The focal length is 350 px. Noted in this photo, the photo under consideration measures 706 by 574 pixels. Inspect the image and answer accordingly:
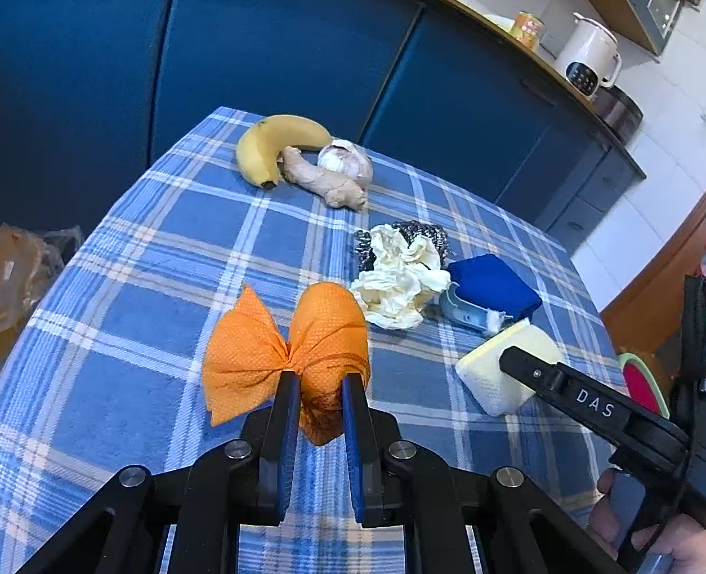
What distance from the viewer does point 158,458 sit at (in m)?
0.119

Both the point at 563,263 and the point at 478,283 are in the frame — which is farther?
the point at 563,263

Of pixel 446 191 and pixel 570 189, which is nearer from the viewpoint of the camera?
pixel 446 191

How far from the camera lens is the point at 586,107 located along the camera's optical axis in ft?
2.212

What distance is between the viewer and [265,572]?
10.5cm

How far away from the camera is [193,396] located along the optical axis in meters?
0.146

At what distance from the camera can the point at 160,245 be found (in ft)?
0.643

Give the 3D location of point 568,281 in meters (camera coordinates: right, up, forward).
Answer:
(0.298, 0.009, 0.413)

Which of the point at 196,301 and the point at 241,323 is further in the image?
the point at 196,301

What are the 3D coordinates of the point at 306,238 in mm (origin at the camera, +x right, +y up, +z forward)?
(-34, 36, 255)

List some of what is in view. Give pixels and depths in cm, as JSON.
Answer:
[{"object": "crumpled orange paper napkin", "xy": [284, 352], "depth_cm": 12.8}]

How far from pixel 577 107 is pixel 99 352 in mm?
1043

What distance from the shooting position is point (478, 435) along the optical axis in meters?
0.196

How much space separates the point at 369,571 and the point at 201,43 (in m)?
0.595

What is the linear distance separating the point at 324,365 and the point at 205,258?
0.409 feet

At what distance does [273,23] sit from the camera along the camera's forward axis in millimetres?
393

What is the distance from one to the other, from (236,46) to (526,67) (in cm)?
57.7

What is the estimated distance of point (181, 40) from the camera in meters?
0.361
